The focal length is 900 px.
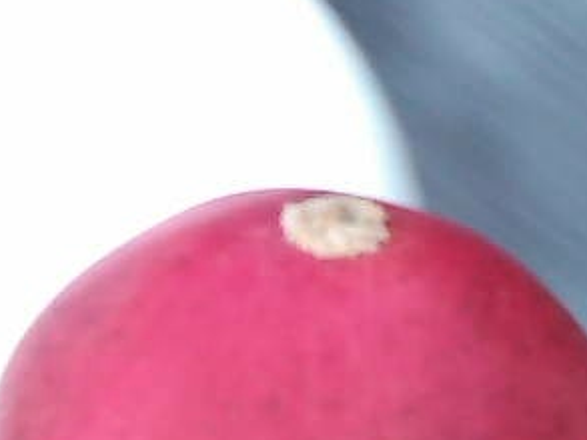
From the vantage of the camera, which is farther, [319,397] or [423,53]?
[423,53]

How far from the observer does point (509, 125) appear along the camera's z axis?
0.207 metres

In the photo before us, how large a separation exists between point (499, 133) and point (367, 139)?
0.105 ft

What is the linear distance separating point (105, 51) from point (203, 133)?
0.110ft

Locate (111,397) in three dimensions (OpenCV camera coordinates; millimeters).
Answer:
(-16, 15, 78)

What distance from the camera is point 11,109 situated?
24.2 cm

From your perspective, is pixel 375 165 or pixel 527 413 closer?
pixel 527 413

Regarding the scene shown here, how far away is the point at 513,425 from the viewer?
7.9 cm

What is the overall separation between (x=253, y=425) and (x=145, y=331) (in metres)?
0.014

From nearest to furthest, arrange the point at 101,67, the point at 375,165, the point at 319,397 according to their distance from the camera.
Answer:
the point at 319,397 < the point at 375,165 < the point at 101,67

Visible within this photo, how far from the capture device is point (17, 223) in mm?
245

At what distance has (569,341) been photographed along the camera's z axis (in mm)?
91

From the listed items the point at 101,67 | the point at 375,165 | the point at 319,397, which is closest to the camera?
the point at 319,397

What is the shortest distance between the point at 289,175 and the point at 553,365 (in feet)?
0.434

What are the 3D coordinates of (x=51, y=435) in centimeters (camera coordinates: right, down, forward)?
(-2.1, 1.9, 7.9)

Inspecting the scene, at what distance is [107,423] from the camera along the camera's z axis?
7.6 centimetres

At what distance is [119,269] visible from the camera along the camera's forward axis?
90 millimetres

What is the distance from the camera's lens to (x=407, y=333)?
81 mm

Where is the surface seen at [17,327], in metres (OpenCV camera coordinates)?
(-0.076, 0.029, 0.248)

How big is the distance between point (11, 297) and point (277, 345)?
0.606 feet

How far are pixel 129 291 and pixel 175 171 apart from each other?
14.6 cm

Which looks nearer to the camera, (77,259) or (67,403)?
(67,403)

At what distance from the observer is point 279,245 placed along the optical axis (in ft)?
0.288
